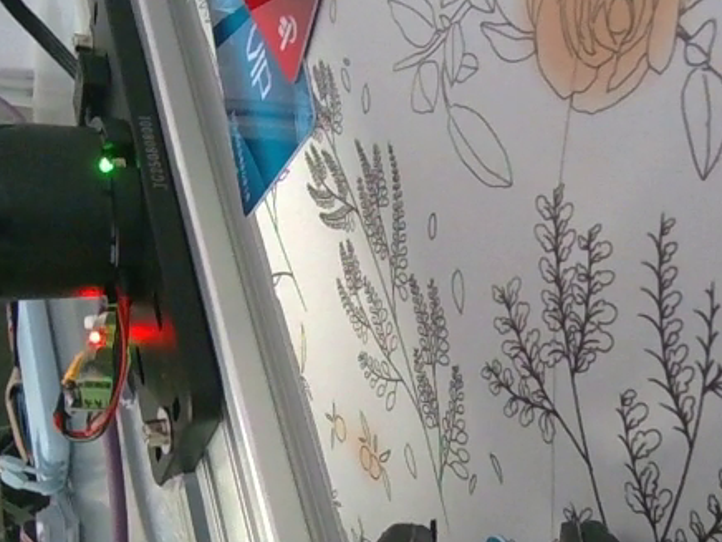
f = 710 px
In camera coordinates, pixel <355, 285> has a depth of 15.2 cm.
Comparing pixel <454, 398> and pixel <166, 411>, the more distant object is pixel <166, 411>.
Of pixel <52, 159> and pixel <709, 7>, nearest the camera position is pixel <709, 7>.
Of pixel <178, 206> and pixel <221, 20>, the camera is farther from pixel <178, 206>.
